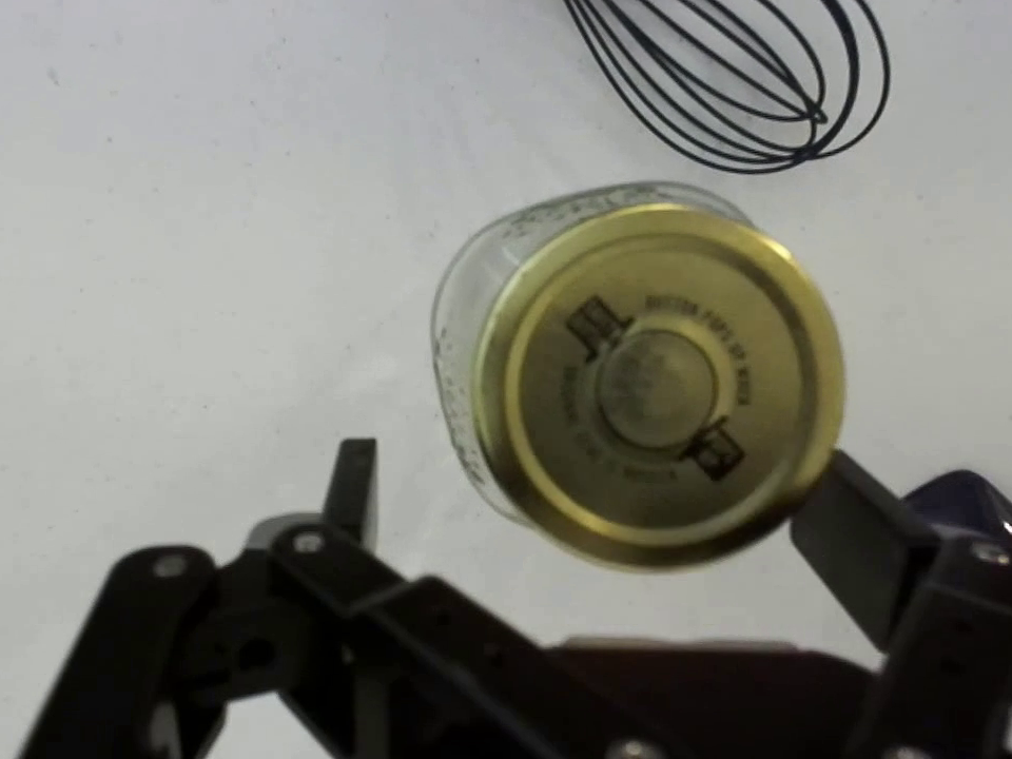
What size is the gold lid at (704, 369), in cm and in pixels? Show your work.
Actual size ≈ 5.8 cm
Endpoints: (483, 448), (833, 324)
Size in the image = √((833 - 483)² + (448 - 324)²) = 371 px
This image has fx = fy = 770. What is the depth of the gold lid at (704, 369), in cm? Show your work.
Depth = focal length × actual size / size in the image = 770 × 5.8 / 371 = 12.0 cm
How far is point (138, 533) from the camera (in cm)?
34.1
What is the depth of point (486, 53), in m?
0.293
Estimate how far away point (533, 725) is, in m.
0.072
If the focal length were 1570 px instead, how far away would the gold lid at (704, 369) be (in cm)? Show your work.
Depth = focal length × actual size / size in the image = 1570 × 5.8 / 371 = 24.5 cm
